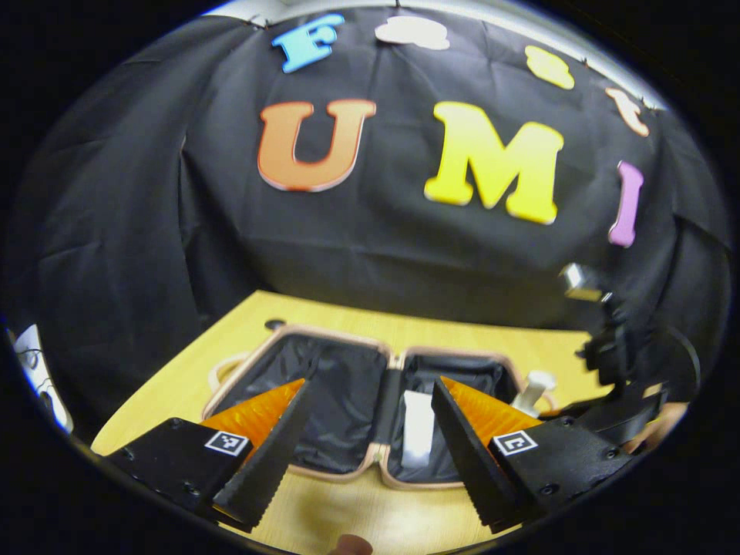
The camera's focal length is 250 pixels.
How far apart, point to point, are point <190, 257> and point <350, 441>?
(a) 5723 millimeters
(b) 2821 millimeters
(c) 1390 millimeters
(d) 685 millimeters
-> (d)
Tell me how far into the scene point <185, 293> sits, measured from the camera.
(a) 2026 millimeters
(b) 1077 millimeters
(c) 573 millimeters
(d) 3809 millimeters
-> (c)
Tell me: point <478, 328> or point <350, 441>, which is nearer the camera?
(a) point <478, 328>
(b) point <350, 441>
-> (b)
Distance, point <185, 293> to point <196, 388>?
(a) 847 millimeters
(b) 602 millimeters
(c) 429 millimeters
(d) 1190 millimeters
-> (c)
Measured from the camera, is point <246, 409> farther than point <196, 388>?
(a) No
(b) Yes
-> (a)
